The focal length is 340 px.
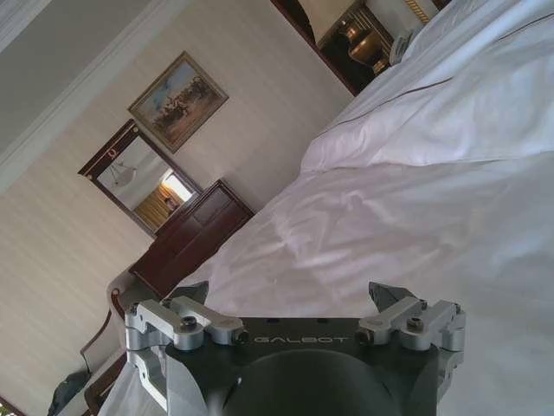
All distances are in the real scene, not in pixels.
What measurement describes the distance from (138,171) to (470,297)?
347.6 cm

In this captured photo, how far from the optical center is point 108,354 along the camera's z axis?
345.4 cm

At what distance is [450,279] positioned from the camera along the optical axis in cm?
30.1

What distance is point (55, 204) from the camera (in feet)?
11.007

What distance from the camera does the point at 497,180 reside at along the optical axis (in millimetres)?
390

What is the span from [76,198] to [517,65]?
374.0 centimetres

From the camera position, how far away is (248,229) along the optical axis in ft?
4.450

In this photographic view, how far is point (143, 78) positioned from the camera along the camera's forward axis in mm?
3297

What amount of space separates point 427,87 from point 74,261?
3.714 meters

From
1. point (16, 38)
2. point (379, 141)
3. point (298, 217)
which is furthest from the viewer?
point (16, 38)

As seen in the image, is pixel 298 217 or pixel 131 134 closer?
pixel 298 217

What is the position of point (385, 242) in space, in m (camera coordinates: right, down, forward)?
(0.153, 0.042, 0.460)

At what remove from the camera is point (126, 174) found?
3355mm

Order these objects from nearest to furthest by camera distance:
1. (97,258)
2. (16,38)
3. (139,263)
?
1. (16,38)
2. (139,263)
3. (97,258)

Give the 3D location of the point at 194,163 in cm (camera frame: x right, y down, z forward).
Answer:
(-80.0, -48.5, 343.7)

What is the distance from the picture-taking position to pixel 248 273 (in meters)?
0.830

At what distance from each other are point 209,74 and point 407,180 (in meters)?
3.192

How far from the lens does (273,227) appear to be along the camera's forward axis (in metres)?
1.020

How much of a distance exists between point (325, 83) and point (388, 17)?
1.292 meters

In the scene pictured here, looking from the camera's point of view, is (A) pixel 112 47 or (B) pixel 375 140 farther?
(A) pixel 112 47

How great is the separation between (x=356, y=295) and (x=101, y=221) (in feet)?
11.525

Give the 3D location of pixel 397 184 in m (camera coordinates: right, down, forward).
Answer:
(0.212, -0.046, 0.576)
